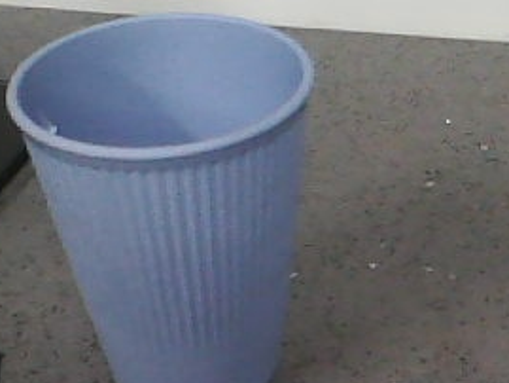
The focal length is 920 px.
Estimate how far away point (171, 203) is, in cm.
22.9
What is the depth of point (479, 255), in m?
0.36
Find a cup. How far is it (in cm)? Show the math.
Location: (159, 124)
Edge pixels: (133, 18), (272, 372)
Size in pixels = √((272 − 133)² + (372 − 18)²) = 380 px
True size ≈ 12.0 cm
Depth = focal length × true size / size in pixels = 920 × 12.0 / 380 = 29.1 cm
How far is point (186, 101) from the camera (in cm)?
29.5
